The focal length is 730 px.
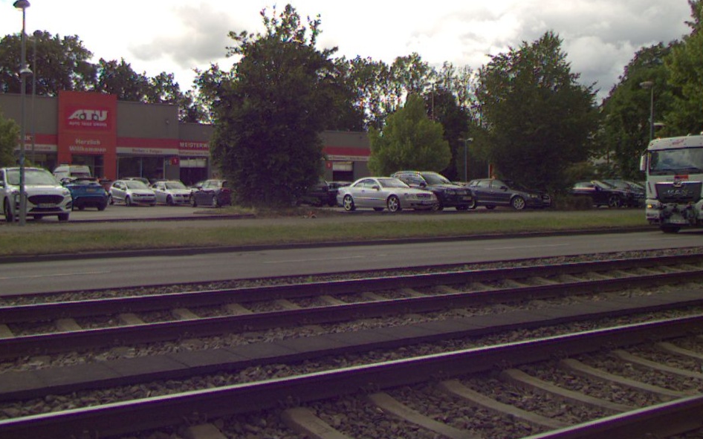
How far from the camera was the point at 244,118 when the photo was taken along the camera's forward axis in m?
25.3

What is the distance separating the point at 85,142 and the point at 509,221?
44738 mm

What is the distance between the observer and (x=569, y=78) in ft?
125

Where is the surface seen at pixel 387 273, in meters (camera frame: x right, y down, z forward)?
(0.45, 0.69, 10.06)

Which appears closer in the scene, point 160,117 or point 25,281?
point 25,281

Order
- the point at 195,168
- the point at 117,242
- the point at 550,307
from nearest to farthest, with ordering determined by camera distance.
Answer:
the point at 550,307
the point at 117,242
the point at 195,168

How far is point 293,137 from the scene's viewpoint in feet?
87.9

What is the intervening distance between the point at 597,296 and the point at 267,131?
18.2m

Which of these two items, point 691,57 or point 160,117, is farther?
point 160,117

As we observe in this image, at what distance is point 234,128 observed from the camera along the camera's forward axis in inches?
1022

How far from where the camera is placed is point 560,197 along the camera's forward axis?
35.4 m

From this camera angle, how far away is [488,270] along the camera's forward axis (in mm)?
11201

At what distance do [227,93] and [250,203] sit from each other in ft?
14.9

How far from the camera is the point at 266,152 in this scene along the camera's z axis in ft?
83.5

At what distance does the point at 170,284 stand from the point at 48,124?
177 ft

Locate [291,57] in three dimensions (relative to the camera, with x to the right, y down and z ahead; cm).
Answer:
(-224, -575, 2672)

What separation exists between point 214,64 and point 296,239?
10.9m

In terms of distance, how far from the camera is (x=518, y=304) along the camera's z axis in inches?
325

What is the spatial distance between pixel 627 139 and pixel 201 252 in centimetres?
4352

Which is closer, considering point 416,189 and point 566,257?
point 566,257

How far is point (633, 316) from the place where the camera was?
803cm

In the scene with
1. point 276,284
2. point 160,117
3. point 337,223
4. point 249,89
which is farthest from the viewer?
point 160,117

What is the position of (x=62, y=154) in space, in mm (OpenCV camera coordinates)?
(-23948, -5126, 57768)
